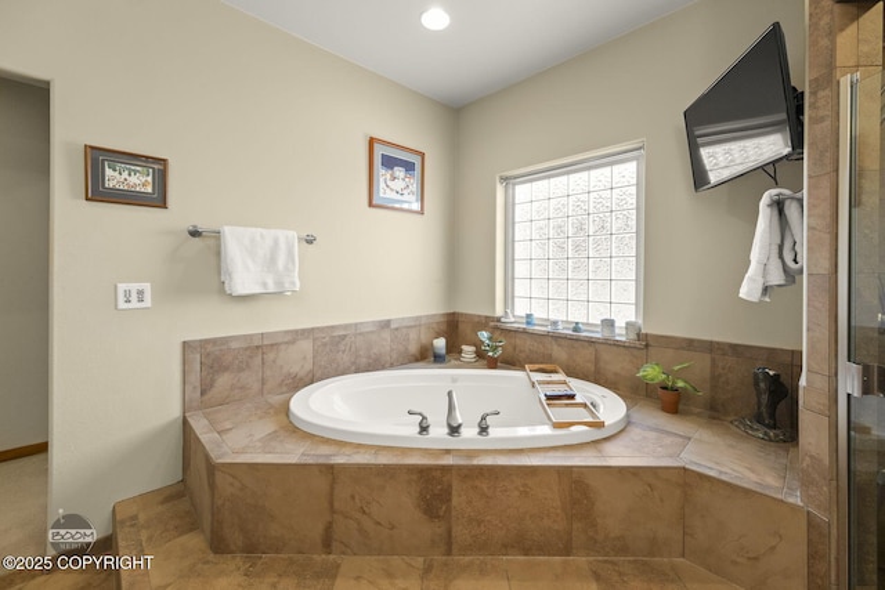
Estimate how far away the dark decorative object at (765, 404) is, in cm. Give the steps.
Opposite edges: (762, 366), (762, 440)
Real size ≈ 32.3 cm
Size in the image = 440 - 366 = 74 px
Focal length ≈ 390 px
Depth = focal length · real size / size in the image = 390 · 32.3 / 74 = 170.2 cm
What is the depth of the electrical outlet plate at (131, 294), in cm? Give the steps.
Opposite edges: (115, 296), (151, 296)
Real size ≈ 16.6 cm
Size in the image = 151 - 115 = 36 px
Depth = focal length · real size / size in the image = 390 · 16.6 / 36 = 179.8 cm
